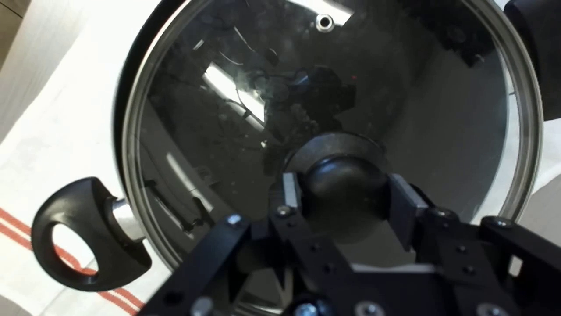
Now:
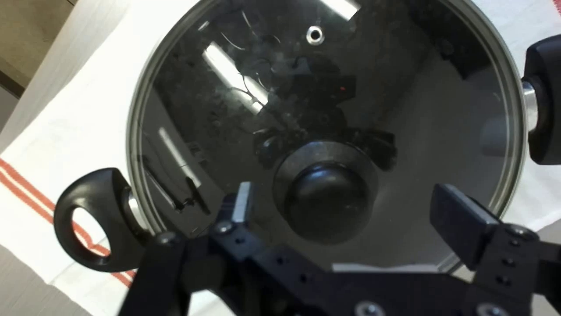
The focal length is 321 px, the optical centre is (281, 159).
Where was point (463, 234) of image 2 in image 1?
on the gripper
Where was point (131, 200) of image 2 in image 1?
[116, 209]
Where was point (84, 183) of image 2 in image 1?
[61, 196]
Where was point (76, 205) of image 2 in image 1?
[55, 222]
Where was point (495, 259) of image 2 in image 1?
on the gripper
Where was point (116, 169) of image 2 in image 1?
[96, 178]
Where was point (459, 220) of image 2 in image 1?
on the gripper
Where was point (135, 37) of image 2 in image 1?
[98, 36]
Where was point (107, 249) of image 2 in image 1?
[95, 269]
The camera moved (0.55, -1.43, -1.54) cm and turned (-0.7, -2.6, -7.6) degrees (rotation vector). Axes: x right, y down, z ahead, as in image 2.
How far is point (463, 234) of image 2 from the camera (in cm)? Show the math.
In image 1: it moves with the camera, so can't triangulate
Depth by eye ≈ 13.4 cm
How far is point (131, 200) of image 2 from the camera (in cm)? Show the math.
In image 1: (116, 209)
Lens distortion: small
Corrected for the turn = (116, 209) rotated by (0.7, 2.6, 7.6) degrees = (129, 183)
Shift in y = 183 - 200 = -17 px
Pixels from centre = 183 - 159 = 24 px
Depth = (focal length · move down - pixels from centre · move ahead) / shift = (321 · (-1.43) - 24 · (-1.54)) / (-17) = (-459.03 - (-36.96)) / (-17) = -422.07 / (-17) = 24.8 cm
